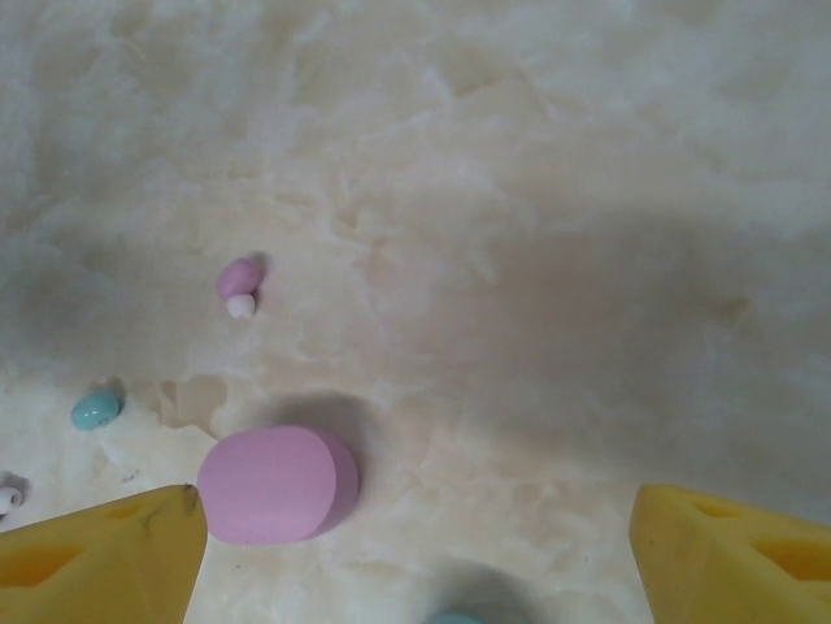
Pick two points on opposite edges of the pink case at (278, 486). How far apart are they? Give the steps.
Physical span ≈ 4.0 cm
Edge pixels: (271, 426), (286, 542)
Apparent span = √((286 - 271)² + (542 - 426)²) = 117 px
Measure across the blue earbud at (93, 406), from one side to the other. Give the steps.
Physical span ≈ 1.7 cm
Edge pixels: (86, 395), (105, 424)
Apparent span = √((105 - 86)² + (424 - 395)²) = 35 px
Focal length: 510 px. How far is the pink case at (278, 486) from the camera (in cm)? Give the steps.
Distance = focal length · physical span / apparent span = 510 · 4.0 / 117 = 17.4 cm
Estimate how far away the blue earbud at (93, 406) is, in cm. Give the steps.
Distance = focal length · physical span / apparent span = 510 · 1.7 / 35 = 24.8 cm
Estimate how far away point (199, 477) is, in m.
0.193
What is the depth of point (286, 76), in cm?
27.2
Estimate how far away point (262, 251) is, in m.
0.243
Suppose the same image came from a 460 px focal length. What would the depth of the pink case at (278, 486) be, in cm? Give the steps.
Distance = focal length · physical span / apparent span = 460 · 4.0 / 117 = 15.7 cm
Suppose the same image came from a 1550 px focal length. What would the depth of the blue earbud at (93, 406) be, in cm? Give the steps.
Distance = focal length · physical span / apparent span = 1550 · 1.7 / 35 = 75.3 cm
